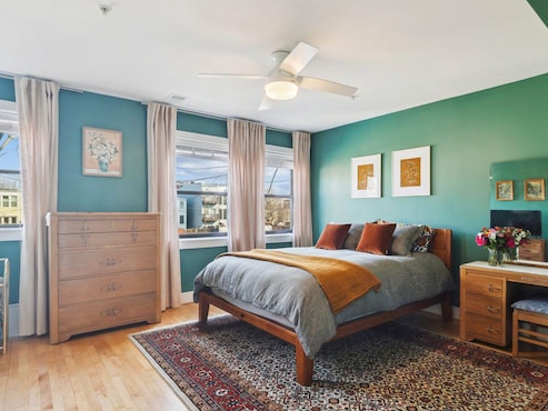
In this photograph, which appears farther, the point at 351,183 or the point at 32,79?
the point at 351,183

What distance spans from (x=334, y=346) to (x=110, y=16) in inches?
122

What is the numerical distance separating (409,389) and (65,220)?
3.26 metres

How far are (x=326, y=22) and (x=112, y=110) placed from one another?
279 cm

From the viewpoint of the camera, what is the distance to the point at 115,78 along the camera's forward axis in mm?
3480

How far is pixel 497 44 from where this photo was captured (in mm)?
2652

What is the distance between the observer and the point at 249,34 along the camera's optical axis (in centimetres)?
255

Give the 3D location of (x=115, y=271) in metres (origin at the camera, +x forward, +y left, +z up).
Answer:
(3.48, 1.63, -0.68)

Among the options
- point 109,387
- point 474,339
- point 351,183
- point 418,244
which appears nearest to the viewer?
point 109,387

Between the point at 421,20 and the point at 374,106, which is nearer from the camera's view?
the point at 421,20

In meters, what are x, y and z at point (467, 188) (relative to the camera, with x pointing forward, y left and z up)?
(3.79, -2.21, 0.19)

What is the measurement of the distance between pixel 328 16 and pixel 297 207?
3492 mm

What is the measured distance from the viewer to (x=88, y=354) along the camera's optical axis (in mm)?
2881

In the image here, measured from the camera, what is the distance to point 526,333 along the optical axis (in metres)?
2.66

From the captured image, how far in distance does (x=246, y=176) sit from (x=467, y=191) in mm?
2859

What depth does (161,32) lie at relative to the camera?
2.56 metres

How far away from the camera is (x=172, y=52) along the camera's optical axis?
9.47ft

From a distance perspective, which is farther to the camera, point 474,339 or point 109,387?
point 474,339

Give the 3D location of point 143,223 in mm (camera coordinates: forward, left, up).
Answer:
(3664, 1399, -202)

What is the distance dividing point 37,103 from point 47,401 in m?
2.78

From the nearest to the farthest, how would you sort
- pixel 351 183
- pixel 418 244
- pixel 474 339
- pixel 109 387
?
pixel 109 387, pixel 474 339, pixel 418 244, pixel 351 183

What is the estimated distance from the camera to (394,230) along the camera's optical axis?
3789mm

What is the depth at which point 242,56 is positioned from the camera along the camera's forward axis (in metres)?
2.88
